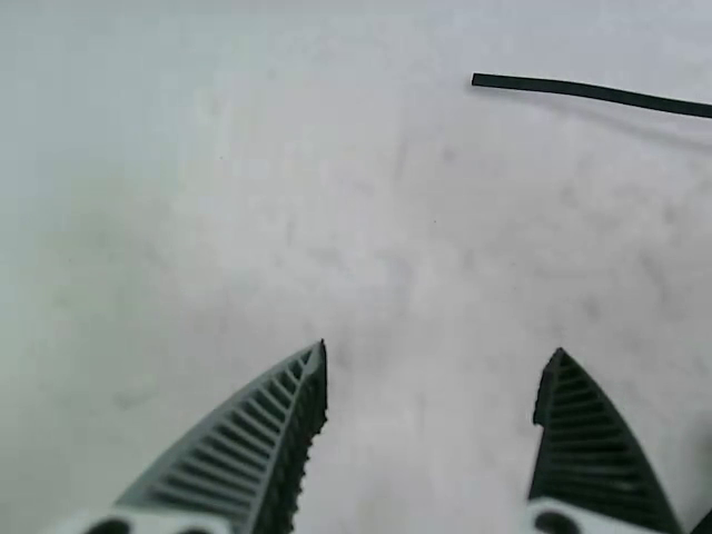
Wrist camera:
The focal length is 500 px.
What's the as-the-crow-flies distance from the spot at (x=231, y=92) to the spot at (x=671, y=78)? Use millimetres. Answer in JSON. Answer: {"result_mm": 152}
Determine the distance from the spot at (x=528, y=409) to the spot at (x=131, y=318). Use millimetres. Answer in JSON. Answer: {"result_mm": 132}
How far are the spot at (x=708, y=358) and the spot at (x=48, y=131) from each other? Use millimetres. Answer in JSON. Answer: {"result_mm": 237}
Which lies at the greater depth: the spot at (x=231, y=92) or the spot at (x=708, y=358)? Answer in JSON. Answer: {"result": "spot at (x=231, y=92)"}
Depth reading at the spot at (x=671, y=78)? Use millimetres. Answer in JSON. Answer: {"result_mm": 171}
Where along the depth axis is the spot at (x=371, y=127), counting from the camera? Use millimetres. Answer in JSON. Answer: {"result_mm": 177}
